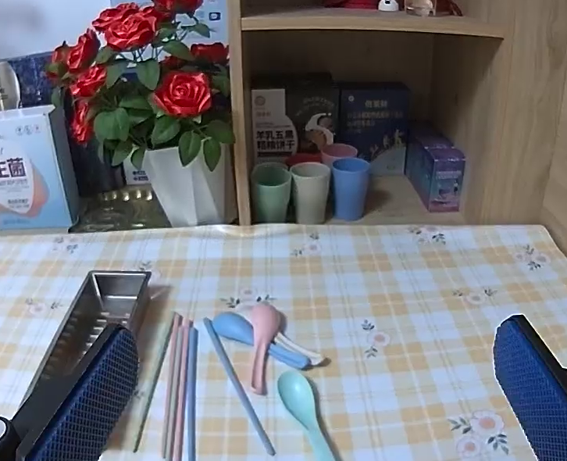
the spot at pixel x=171, y=215 z distance from camera:
829 mm
the spot at pixel x=407, y=47 camera depth:
985 mm
camera range to the spot at pixel x=7, y=142:
803 mm
the spot at pixel x=387, y=26 to the spot at pixel x=171, y=215 dist:
475 mm
the spot at pixel x=290, y=316 z-depth:
630 mm
the spot at pixel x=393, y=329 depth (from camera):
597 mm
the spot at pixel x=518, y=268 observed depth:
701 mm
the spot at pixel x=387, y=26 depth (from camera):
647 mm
